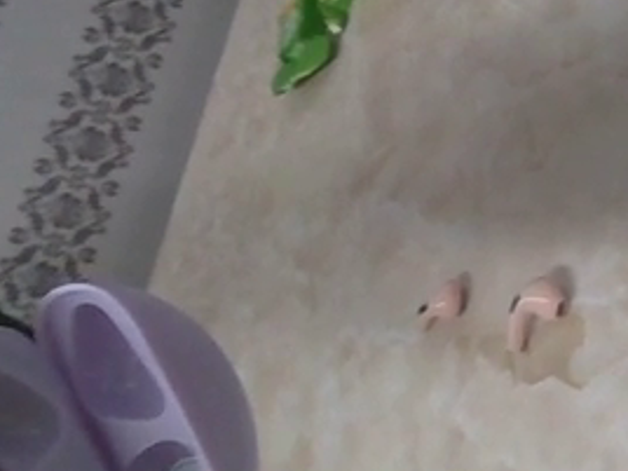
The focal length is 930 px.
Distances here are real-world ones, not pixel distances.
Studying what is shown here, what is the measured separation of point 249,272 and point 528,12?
0.892ft

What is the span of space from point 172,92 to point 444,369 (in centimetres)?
54.3

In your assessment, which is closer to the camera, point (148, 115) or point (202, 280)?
point (202, 280)

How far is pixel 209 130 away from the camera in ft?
2.55

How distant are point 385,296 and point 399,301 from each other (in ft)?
0.05

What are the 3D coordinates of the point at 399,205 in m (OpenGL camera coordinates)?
(0.042, 0.015, -0.450)

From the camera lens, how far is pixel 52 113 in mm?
816

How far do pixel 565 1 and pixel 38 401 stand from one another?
0.984ft

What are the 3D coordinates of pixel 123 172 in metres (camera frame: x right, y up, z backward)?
(-0.162, 0.056, -0.838)

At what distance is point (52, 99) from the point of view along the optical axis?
2.679 ft

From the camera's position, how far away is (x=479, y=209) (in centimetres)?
38.6

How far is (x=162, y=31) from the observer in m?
0.85

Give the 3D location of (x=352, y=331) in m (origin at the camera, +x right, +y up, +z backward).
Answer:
(0.020, -0.046, -0.455)

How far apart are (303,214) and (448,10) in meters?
0.15

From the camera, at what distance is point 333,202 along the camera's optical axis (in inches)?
20.50

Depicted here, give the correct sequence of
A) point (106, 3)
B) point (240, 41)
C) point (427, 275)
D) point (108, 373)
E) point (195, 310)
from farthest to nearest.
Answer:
point (106, 3) → point (240, 41) → point (195, 310) → point (427, 275) → point (108, 373)

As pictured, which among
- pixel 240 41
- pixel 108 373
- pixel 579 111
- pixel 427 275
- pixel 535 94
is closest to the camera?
pixel 108 373

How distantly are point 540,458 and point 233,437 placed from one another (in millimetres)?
194

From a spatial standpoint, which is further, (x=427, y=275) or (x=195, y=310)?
(x=195, y=310)

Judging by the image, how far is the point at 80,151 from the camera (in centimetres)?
82.5

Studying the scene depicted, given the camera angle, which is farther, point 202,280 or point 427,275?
point 202,280

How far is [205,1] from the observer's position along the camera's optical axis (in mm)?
869

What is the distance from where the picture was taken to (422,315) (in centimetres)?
37.9
